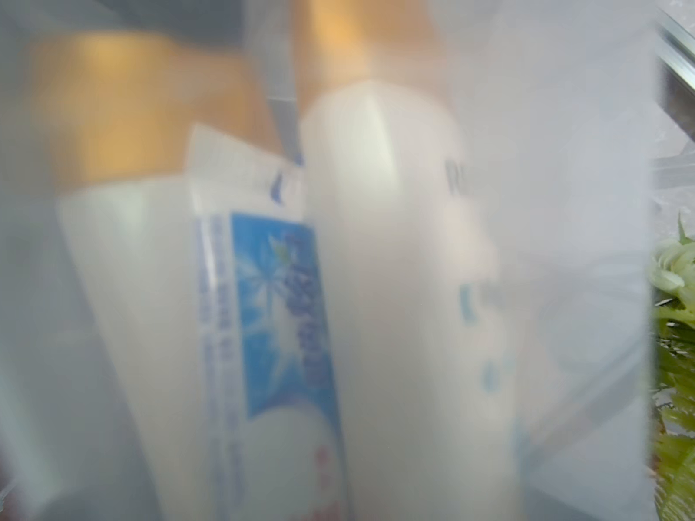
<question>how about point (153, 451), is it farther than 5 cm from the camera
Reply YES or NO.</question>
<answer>YES.</answer>
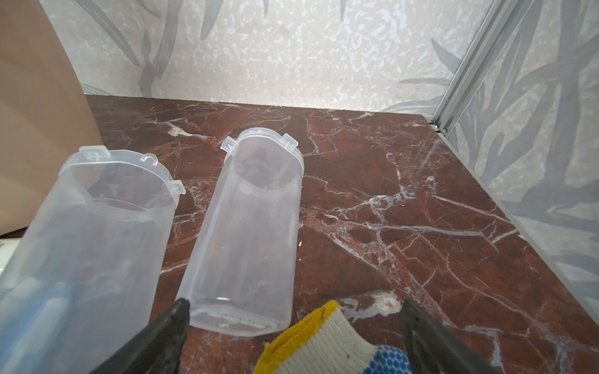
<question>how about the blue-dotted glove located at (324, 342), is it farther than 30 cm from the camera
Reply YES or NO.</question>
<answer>NO.</answer>
